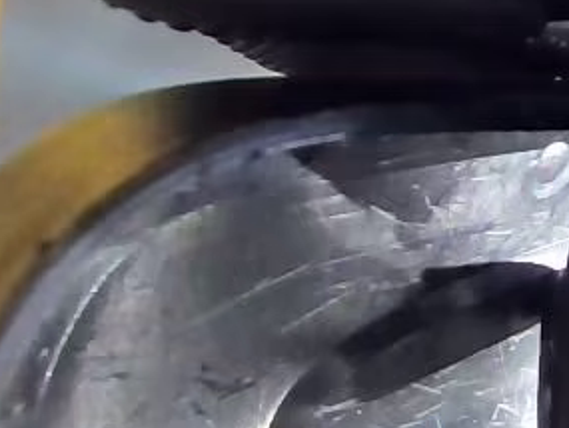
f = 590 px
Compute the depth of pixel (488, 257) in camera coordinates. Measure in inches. The camera is 3.5 in from pixel (488, 257).
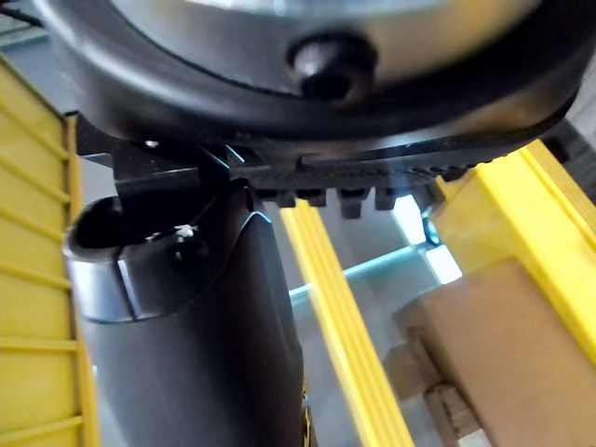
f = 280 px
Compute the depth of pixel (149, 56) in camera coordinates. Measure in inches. The camera is 1.9 in from pixel (149, 56).
